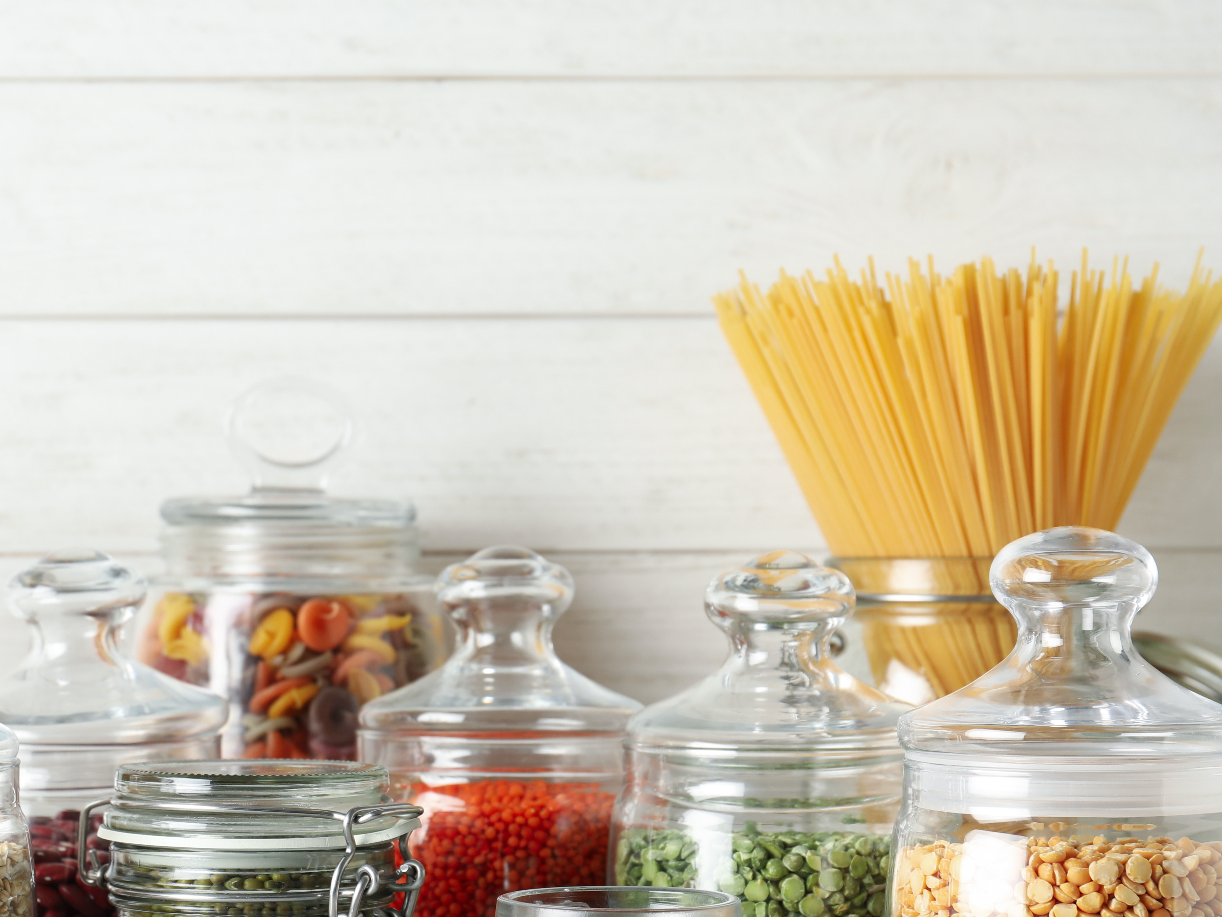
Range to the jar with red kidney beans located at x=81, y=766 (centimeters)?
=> 85.3
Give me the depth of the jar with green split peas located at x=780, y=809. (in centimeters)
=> 81.5
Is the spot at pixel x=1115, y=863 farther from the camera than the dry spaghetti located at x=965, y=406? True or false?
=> false
